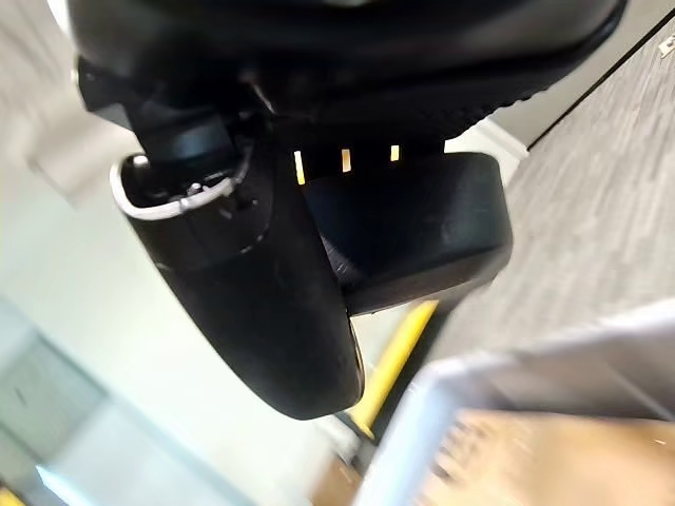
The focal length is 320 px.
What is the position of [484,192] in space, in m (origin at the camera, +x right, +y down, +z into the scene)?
(0.039, -0.019, 0.085)

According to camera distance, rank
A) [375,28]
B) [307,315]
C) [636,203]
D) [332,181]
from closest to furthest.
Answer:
[375,28], [307,315], [332,181], [636,203]

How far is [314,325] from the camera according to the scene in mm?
68

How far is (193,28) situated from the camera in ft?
0.14

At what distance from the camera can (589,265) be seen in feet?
3.61

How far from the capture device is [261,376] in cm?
7.3

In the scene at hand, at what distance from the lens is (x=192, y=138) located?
0.173 feet

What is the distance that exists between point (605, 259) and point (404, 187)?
1.27m

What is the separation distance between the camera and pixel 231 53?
0.05 m

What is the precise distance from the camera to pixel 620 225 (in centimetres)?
107.2

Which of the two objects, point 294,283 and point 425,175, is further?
point 425,175

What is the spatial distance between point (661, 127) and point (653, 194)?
396mm

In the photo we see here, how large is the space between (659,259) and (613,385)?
2.893 feet

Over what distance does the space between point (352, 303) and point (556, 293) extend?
1362 millimetres

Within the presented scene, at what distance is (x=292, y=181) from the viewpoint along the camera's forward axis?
0.06m

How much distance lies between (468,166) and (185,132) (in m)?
0.07

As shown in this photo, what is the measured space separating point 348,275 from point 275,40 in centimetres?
5.0

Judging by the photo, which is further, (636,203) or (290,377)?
(636,203)

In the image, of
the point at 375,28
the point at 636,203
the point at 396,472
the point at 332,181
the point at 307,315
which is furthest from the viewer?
the point at 636,203

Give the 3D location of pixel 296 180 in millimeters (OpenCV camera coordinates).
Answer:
(-8, -16, 63)

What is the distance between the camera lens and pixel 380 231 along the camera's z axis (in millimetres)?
83

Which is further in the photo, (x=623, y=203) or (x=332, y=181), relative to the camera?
(x=623, y=203)

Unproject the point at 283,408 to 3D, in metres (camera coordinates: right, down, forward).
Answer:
(-0.014, 0.037, 0.082)
